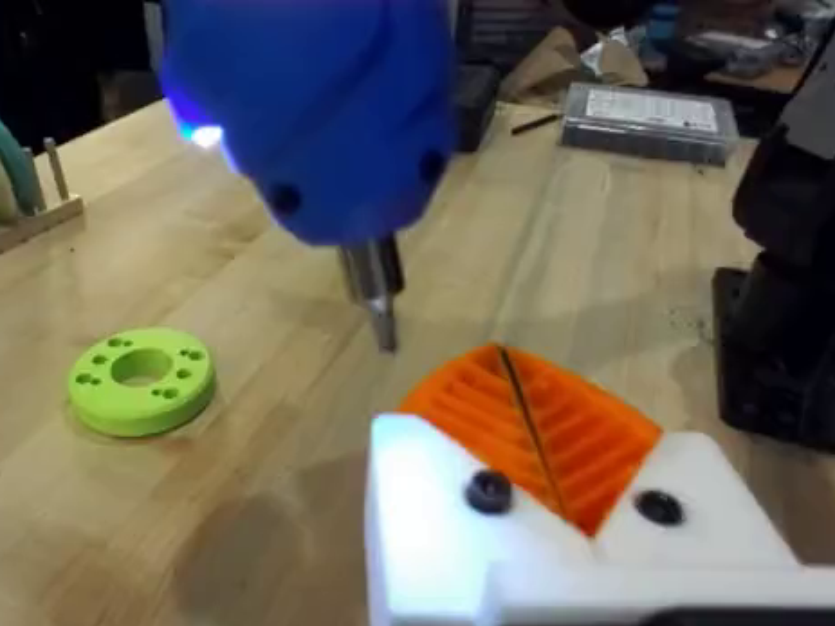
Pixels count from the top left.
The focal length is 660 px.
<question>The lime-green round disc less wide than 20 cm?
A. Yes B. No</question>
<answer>A.</answer>
